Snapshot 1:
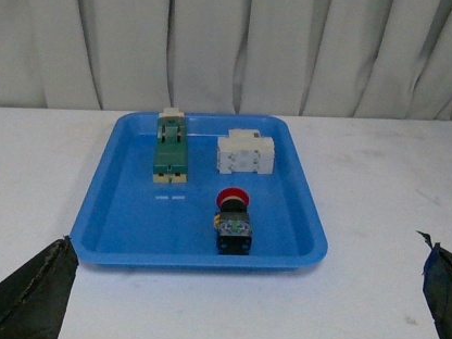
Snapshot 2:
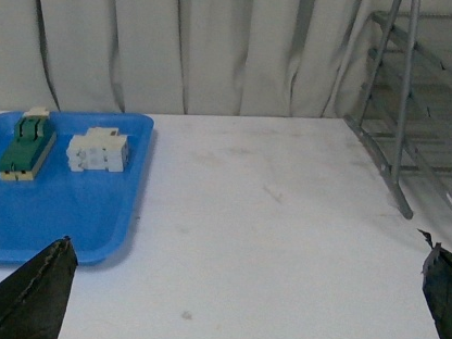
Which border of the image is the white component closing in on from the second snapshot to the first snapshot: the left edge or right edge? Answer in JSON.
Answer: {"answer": "right edge"}
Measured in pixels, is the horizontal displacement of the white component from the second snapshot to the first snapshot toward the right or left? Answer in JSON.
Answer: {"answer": "right"}
